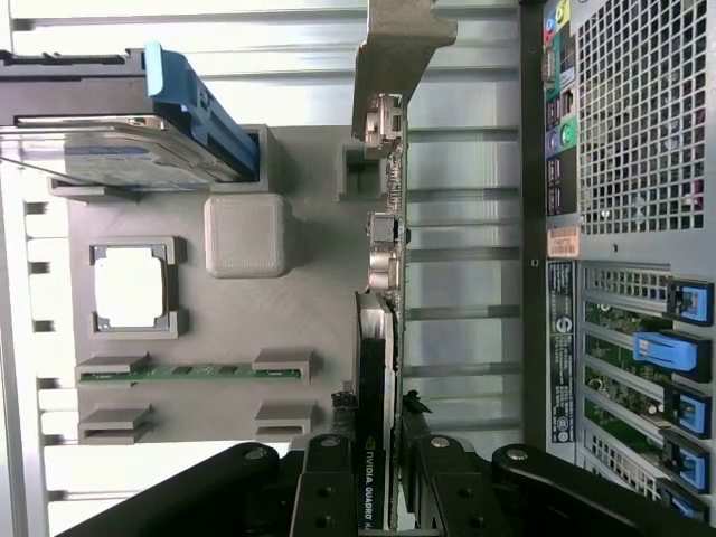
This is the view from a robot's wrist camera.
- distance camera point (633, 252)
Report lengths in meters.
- About 0.196 meters
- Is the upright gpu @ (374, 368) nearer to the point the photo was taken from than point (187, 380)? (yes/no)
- Yes
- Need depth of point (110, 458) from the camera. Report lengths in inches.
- About 12.0 inches
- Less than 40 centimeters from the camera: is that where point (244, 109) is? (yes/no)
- Yes
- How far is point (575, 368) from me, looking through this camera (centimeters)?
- About 28.7 centimeters
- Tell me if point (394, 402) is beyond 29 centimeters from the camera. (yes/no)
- No
